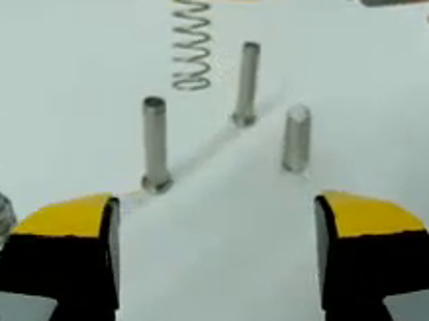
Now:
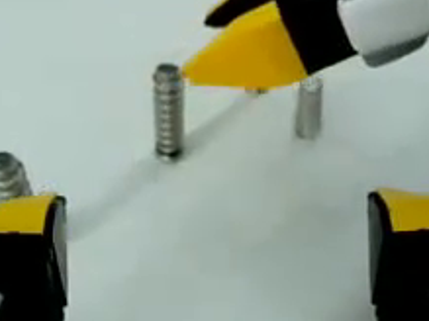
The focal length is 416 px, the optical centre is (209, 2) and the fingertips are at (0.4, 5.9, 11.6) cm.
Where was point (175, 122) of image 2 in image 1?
[162, 154]
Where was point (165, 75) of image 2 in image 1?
[152, 108]
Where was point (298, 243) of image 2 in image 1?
[279, 269]
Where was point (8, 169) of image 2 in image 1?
out of view
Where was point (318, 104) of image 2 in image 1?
[306, 136]
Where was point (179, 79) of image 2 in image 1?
[164, 112]
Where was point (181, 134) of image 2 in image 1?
[167, 165]
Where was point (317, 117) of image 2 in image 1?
[305, 149]
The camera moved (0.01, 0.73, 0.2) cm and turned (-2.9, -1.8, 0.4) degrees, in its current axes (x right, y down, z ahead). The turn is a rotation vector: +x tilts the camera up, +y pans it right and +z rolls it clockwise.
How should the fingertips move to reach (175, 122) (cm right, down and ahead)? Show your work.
Same point in image 1: (162, 154)
Lens distortion: small
Without the rotation = (162, 154) rotated by (2.9, 1.8, -0.4) degrees = (177, 130)
Disparity in y = 130 − 122 = 8 px, too small to triangulate
Estimated depth ≈ 21.0 cm
Right of the camera ≈ -1.8 cm
Down from the camera ≈ 6.3 cm
Offset = (right, down, depth) − fingertips = (-1.8, 6.3, 21.0) − (0.4, 5.9, 11.6) = (-2.2, 0.4, 9.4) cm
Would the fingertips close on that exact spot? no
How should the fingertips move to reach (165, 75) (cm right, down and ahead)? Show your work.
Same point in image 1: (152, 108)
Lens distortion: too large to triangulate
Estimated depth ≈ 19.7 cm
Right of the camera = (x − centre x) × depth / focal length = (165 − 209) × 19.7 / 416 = -2.1 cm
Down from the camera = (y − centre y) × depth / focal length = (75 − 2) × 19.7 / 416 = 3.5 cm
Offset = (right, down, depth) − fingertips = (-2.1, 3.5, 19.7) − (0.4, 5.9, 11.6) = (-2.5, -2.4, 8.1) cm
Would the fingertips close on that exact spot? no
